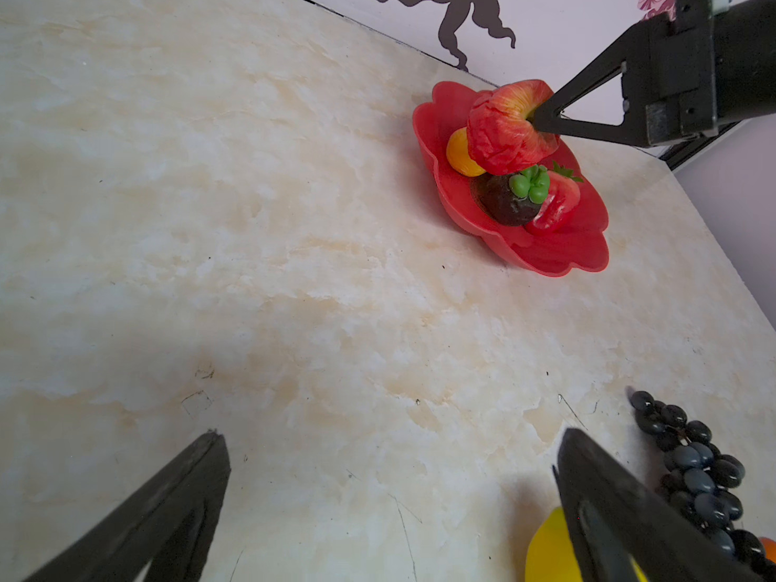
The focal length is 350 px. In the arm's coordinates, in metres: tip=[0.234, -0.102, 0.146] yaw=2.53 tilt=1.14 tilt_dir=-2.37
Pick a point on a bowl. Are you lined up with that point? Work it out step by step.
Bowl: at (567, 267)
Where the gripper would land, going straight down: (293, 494)
Offset right in the picture ≈ 0.216 m
Offset up in the picture ≈ 0.169 m
Picture right, in the arm's axes = (cos(yaw), sin(yaw)) = (cos(2.53), sin(2.53)) = (-0.819, 0.574)
Picture up, in the arm's axes = (-sin(yaw), cos(yaw)) = (-0.574, -0.819)
Move = offset right × picture right + offset up × picture up = 0.216 × (-0.819, 0.574) + 0.169 × (-0.574, -0.819) = (-0.274, -0.014) m
Target = tip + move = (0.234, -0.102) + (-0.274, -0.014) = (-0.040, -0.116) m
Length of the move = √((-0.274)² + (-0.014)²) = 0.274 m
Lined up (within 0.02 m)? 0.274 ≥ 0.02, so no
